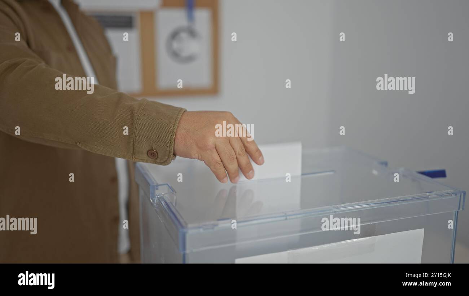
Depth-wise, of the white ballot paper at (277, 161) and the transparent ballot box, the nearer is the transparent ballot box.
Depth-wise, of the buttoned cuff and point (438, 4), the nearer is the buttoned cuff.
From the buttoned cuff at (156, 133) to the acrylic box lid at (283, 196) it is 20.0cm.
